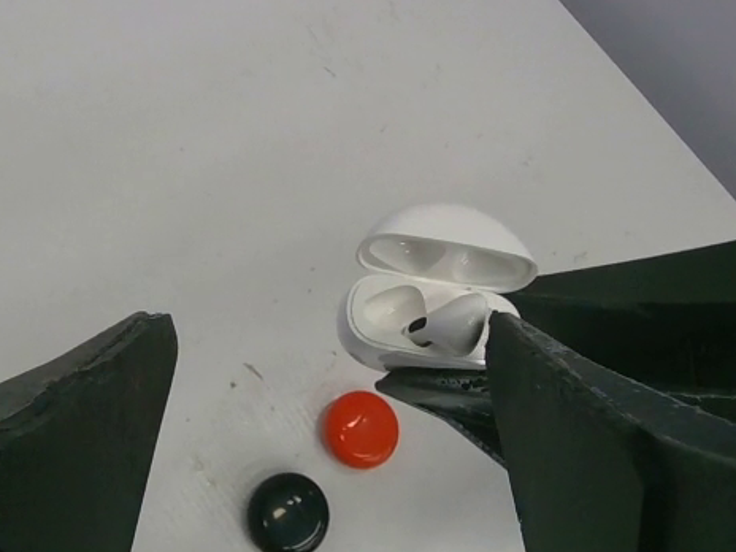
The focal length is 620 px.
the white earbud @ (454,327) real-world length = 1.9 cm
the white earbud @ (454,327) real width = 1.3 cm
point-to-point distance the white earbud @ (454,327)–the white charging case @ (432,253) = 2.0 cm
